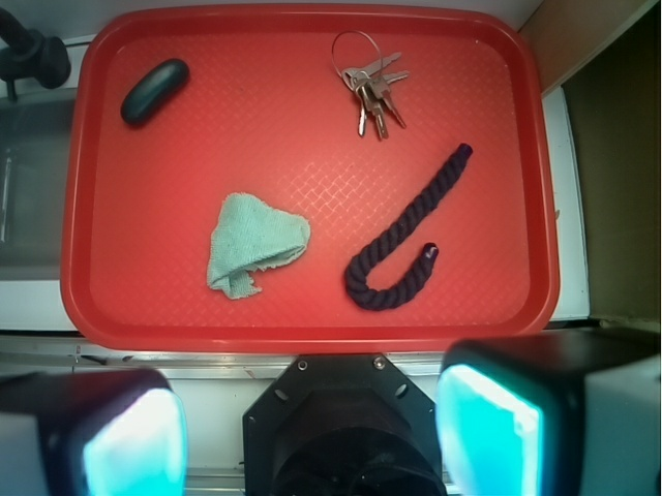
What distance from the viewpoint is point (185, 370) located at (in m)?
0.293

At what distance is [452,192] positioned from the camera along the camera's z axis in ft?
1.029

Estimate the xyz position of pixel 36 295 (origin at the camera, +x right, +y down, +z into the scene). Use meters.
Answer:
(-0.261, 0.039, 0.303)

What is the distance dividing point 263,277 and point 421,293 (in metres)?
0.140

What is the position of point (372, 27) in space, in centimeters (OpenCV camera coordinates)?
(5.8, -22.3, 32.5)

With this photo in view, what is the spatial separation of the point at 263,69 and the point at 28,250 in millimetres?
282

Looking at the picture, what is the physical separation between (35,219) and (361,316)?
12.61 inches

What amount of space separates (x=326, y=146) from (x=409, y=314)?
0.555 feet

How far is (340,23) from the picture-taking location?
12.61 inches

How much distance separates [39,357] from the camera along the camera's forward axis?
0.972 ft

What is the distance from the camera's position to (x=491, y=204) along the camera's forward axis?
1.033 feet

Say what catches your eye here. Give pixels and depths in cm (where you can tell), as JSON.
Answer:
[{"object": "navy twisted rope", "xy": [409, 233]}, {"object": "light green cloth", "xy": [254, 243], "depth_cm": 28.4}, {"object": "red tray", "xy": [309, 309], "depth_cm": 29.7}, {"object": "plastic pickle", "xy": [155, 91], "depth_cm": 29.5}]

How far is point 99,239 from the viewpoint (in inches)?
11.74

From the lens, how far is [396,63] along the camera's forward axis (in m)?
0.324

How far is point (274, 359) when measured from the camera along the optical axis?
0.293 m
